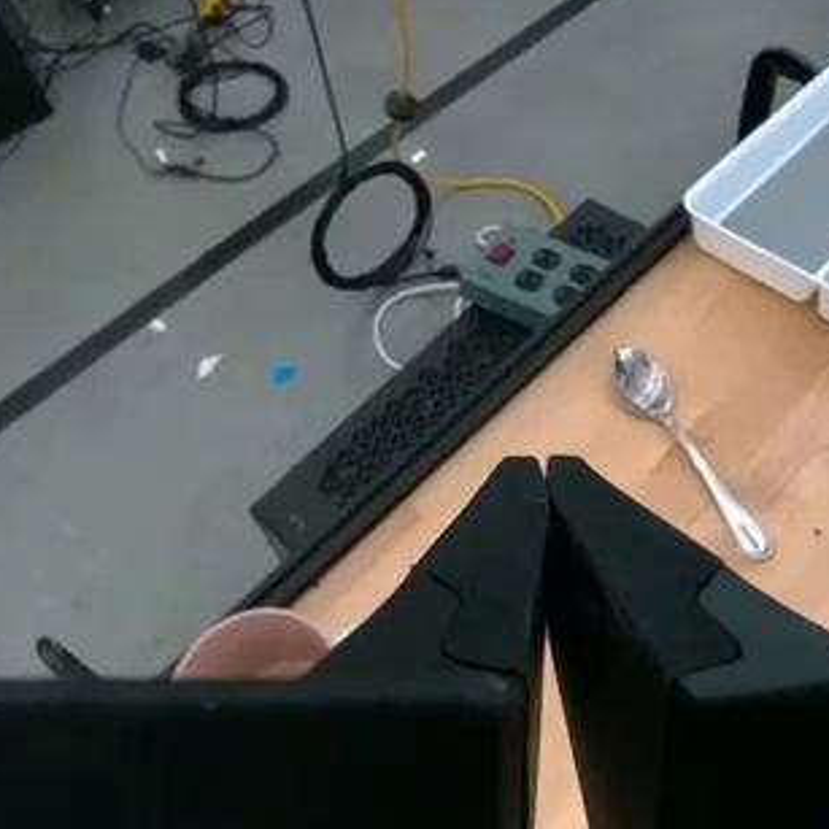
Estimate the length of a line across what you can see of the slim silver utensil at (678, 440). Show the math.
Real size ≈ 17.2 cm
Opposite edges: (621, 349), (754, 560)
Size in pixels = √((754 − 621)² + (560 − 349)²) = 249 px
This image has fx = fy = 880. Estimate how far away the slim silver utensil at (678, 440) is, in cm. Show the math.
Distance = focal length × real size / size in pixels = 880 × 17.2 / 249 = 60.8 cm
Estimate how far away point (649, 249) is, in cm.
71.8
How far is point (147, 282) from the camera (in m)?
1.960
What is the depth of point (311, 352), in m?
1.789
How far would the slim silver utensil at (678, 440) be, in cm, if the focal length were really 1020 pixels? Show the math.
Distance = focal length × real size / size in pixels = 1020 × 17.2 / 249 = 70.5 cm
